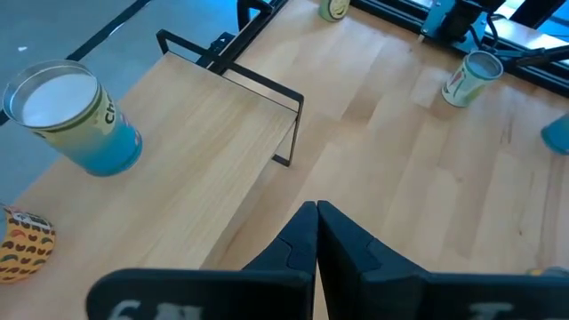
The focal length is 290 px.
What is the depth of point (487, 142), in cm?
53.9
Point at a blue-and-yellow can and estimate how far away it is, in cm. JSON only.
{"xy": [58, 101], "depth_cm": 22.9}
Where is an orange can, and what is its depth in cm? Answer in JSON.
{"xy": [27, 230], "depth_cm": 24.1}
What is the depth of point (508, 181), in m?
0.506
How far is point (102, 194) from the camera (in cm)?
29.5
